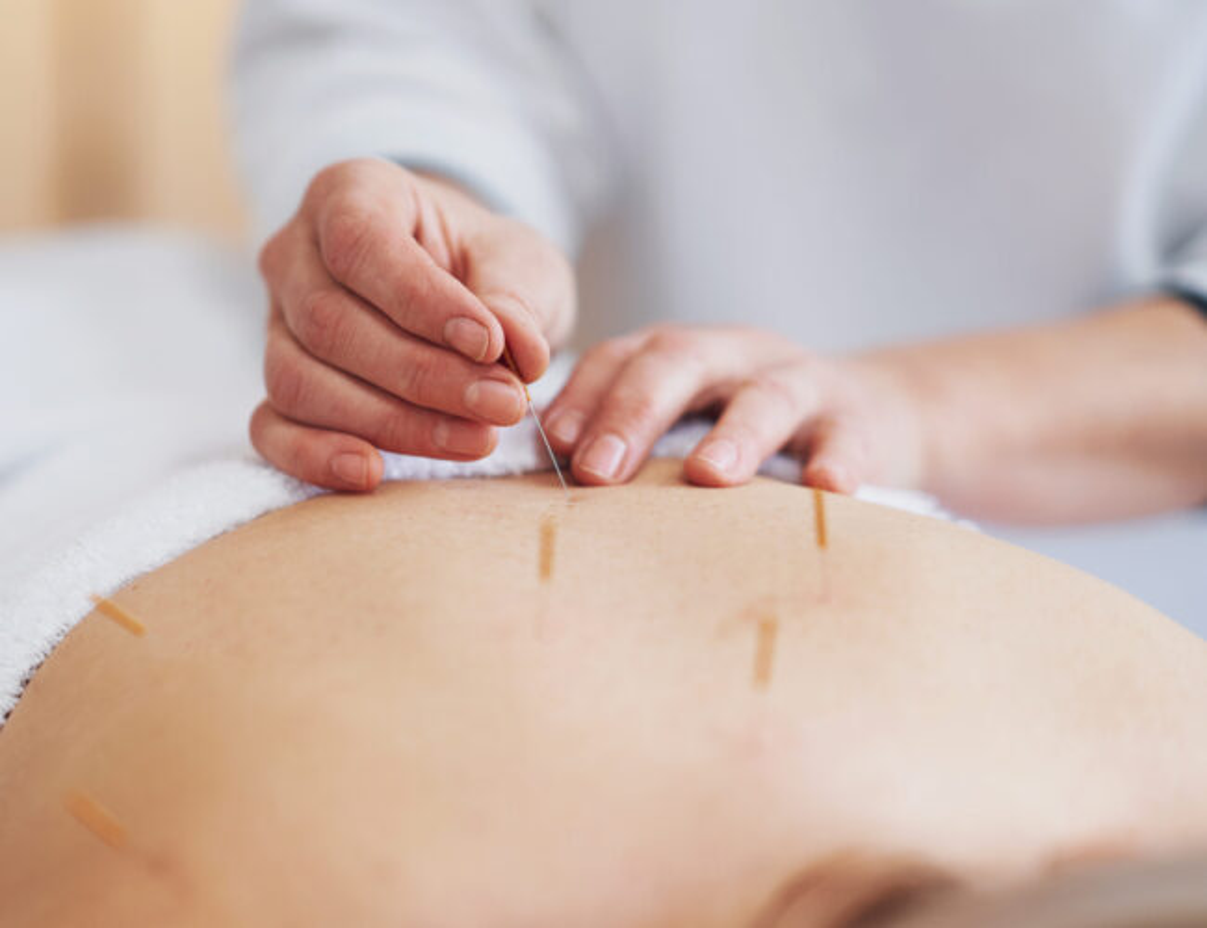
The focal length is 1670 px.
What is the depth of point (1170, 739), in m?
0.419
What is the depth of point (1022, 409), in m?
0.691
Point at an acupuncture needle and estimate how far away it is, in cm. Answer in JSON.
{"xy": [535, 418], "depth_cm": 52.5}
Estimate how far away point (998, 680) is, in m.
0.419
